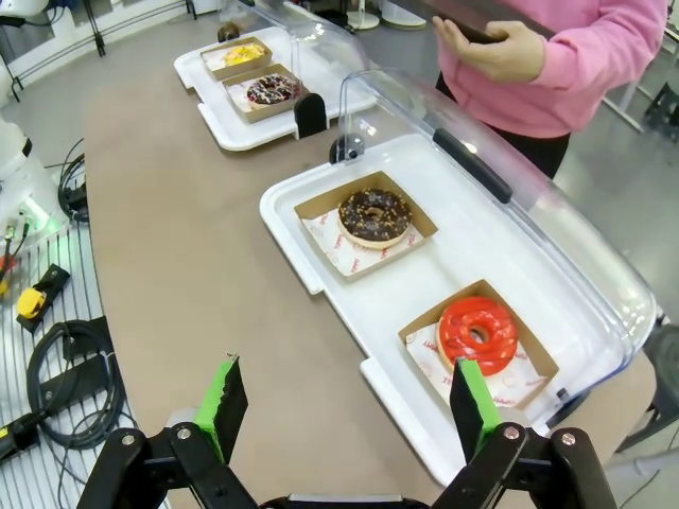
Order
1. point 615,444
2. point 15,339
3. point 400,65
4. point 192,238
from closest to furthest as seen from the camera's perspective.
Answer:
point 615,444 → point 192,238 → point 15,339 → point 400,65

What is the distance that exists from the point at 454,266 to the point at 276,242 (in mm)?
236

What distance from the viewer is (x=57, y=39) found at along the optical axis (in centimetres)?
263.2

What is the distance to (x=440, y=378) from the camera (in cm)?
40.1

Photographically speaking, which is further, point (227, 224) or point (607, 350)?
point (227, 224)

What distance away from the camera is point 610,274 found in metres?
0.265

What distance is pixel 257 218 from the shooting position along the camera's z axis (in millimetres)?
533

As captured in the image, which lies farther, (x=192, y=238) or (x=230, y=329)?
(x=192, y=238)

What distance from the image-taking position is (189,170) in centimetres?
59.5

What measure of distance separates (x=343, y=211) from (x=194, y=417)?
0.416 meters

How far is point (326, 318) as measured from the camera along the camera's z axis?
0.449 metres

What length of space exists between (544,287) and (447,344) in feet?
0.600

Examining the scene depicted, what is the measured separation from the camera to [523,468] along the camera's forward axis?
8.3 cm

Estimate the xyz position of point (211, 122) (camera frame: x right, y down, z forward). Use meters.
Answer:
(-0.226, -0.248, 0.623)

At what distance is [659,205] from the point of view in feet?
5.922

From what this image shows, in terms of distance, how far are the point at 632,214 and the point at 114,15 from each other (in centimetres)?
465.2

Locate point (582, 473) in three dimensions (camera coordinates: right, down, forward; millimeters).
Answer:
(58, 50, 69)

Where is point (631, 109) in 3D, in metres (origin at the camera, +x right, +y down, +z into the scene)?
(2.471, -1.299, 2.398)

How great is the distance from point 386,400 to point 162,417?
250mm

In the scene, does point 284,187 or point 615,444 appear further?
point 284,187

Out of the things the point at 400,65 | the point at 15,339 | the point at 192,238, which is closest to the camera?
the point at 192,238

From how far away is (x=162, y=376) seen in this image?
405 mm

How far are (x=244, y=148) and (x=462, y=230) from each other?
35.6cm
